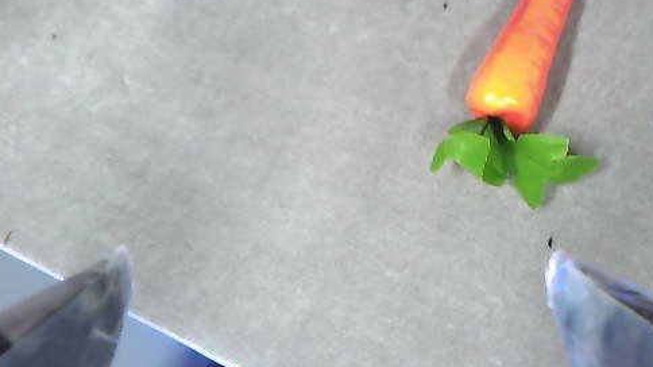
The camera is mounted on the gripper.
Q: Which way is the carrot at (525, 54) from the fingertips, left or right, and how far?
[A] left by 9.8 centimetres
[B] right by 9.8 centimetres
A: B
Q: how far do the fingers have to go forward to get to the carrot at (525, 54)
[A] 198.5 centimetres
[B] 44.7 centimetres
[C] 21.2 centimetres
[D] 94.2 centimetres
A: C
